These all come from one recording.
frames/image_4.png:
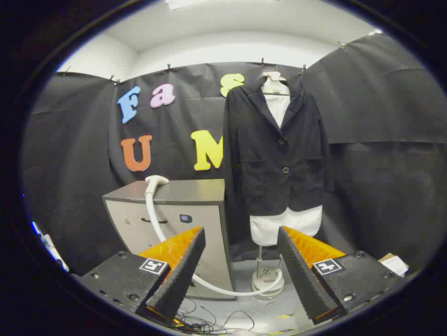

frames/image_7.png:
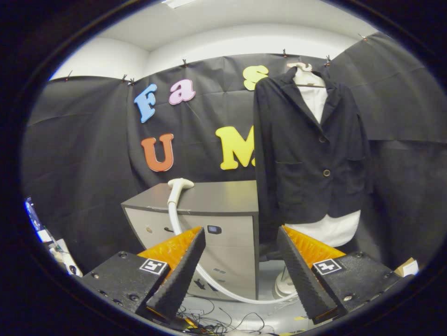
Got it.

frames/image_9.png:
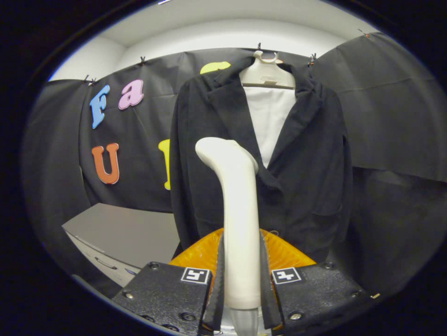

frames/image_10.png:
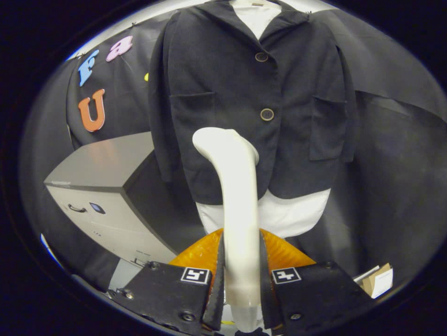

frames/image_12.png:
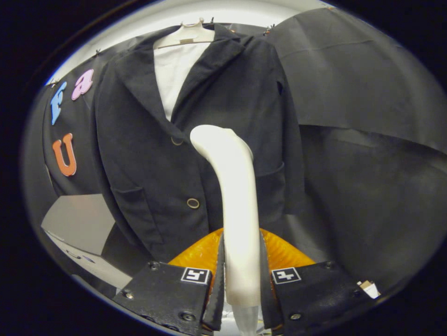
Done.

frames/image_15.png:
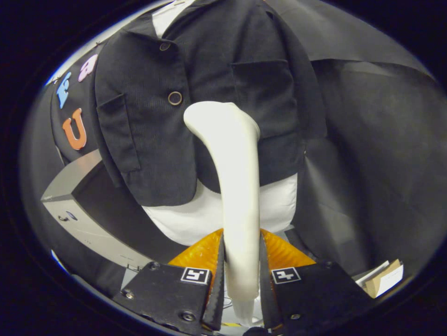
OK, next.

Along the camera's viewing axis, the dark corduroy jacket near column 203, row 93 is 7.3 inches out.
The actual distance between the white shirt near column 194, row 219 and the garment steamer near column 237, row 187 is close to 7.6 inches.
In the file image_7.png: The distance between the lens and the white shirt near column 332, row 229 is 17.5 inches.
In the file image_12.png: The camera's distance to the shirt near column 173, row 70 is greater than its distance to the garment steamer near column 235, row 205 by 2.7 inches.
